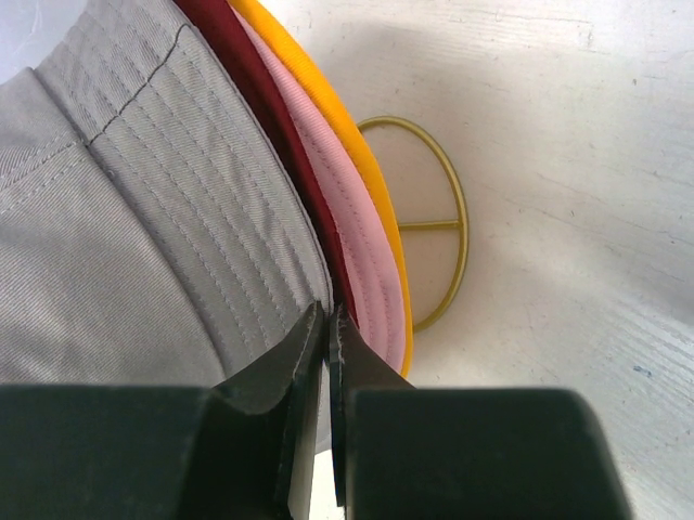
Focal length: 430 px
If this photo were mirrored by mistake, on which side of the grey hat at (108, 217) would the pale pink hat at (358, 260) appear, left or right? left
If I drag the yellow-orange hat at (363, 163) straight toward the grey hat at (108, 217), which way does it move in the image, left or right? left
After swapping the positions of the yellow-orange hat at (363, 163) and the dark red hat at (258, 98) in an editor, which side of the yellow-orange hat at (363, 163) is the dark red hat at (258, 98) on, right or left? right
